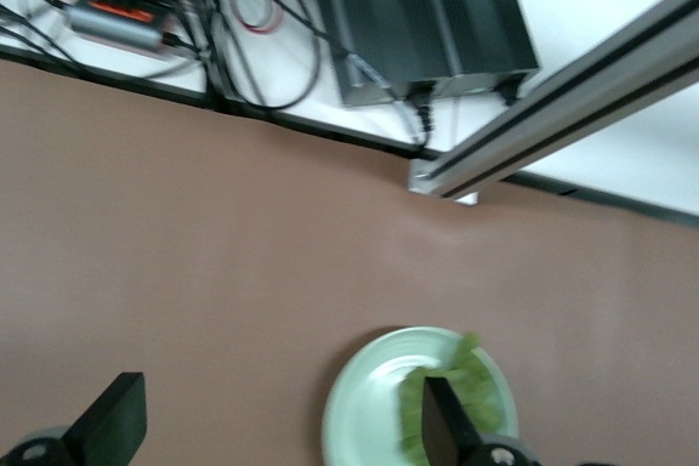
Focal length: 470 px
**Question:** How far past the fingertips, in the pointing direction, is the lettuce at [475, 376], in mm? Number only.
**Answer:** 311

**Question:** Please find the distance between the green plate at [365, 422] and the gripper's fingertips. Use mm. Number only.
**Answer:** 332

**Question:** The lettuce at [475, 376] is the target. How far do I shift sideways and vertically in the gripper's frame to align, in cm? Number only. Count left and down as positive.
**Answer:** -17.6, 12.7

